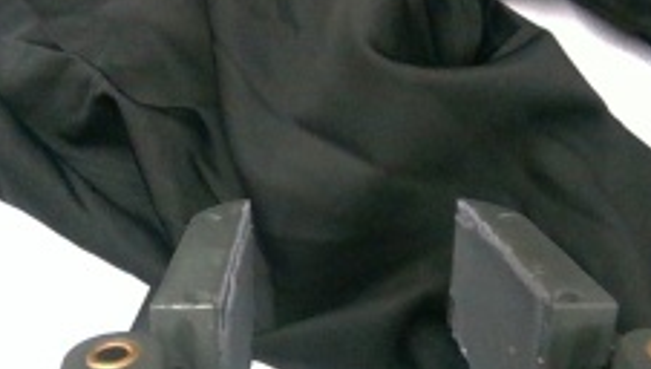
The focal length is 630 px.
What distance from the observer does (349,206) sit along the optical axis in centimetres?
12.8

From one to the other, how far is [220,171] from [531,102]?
0.071 m

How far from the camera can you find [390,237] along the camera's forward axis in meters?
0.133

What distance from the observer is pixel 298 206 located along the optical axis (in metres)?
0.127

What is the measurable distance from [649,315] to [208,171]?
0.096 m

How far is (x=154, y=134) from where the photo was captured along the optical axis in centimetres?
13.5

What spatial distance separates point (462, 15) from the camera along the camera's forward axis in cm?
16.1

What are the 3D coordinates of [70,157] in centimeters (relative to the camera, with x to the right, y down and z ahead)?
(-5.6, -0.6, 13.6)

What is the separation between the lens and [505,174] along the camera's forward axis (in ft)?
0.466

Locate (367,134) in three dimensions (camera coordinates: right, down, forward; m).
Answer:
(0.009, -0.011, 0.133)

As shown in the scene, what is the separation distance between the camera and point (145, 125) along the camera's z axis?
135mm

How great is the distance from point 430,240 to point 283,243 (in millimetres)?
32

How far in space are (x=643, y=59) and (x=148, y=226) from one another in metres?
0.143

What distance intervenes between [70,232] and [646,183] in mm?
127

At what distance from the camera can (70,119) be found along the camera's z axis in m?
0.137

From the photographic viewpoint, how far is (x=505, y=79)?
142 mm

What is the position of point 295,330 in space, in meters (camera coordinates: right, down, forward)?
(-0.006, 0.030, 0.126)

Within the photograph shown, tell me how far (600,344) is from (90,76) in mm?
115
